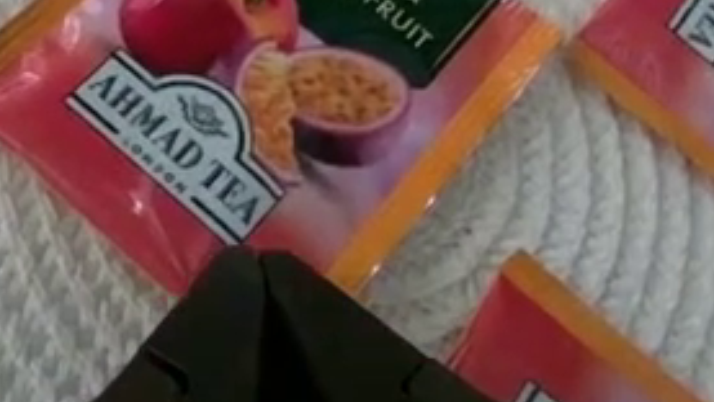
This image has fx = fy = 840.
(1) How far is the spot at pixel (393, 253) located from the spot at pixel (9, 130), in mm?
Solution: 60 mm
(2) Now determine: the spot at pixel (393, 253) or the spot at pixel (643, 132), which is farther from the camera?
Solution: The spot at pixel (643, 132)
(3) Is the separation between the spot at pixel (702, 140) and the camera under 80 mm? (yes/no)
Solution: No
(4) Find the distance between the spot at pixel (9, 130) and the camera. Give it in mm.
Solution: 115 mm
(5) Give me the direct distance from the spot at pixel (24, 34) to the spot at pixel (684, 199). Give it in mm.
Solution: 110 mm
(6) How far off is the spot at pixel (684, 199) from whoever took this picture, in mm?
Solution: 149 mm
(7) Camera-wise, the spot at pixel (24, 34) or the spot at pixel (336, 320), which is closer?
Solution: The spot at pixel (336, 320)
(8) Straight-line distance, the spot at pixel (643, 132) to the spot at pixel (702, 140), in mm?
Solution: 11 mm
